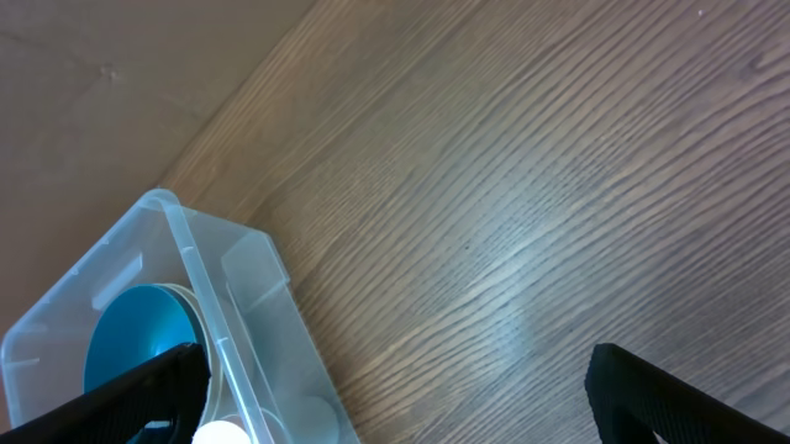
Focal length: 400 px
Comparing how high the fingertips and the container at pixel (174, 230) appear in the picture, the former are lower.
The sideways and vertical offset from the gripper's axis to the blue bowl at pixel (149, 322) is 27 centimetres left and 21 centimetres down.
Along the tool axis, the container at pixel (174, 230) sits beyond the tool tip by 22 centimetres.
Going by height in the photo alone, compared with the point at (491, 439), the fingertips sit higher.
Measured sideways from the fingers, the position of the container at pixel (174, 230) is 18 centimetres left.
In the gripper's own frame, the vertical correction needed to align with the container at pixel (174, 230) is 7 centimetres down.
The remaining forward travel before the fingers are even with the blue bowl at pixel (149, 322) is 27 centimetres.
